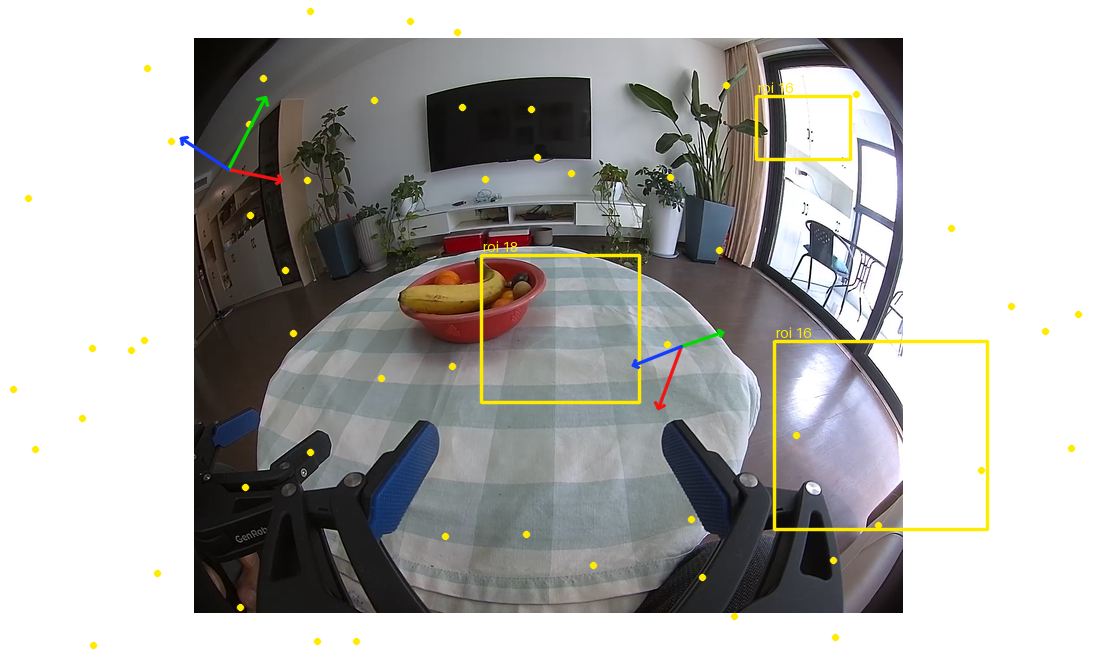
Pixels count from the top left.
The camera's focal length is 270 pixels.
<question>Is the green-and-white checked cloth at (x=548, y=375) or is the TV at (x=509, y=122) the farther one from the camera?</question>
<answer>The TV.</answer>
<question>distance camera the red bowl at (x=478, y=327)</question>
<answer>29.5cm.</answer>
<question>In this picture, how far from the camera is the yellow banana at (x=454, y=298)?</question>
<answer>29.1cm.</answer>
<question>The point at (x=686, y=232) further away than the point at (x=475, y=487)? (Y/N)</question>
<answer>Y.</answer>
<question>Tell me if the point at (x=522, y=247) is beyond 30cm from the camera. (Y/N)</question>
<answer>Y.</answer>
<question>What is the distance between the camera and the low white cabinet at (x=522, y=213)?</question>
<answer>205.4cm.</answer>
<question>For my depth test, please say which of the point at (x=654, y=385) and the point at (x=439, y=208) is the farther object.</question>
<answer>The point at (x=439, y=208).</answer>
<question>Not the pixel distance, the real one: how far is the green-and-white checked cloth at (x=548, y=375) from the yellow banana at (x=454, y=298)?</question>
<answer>13.7cm.</answer>
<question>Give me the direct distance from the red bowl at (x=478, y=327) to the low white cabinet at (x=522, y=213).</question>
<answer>206.6cm.</answer>
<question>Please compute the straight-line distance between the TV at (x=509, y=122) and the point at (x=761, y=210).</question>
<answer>224.4cm.</answer>
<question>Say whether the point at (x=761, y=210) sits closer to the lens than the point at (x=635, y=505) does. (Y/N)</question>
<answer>N.</answer>
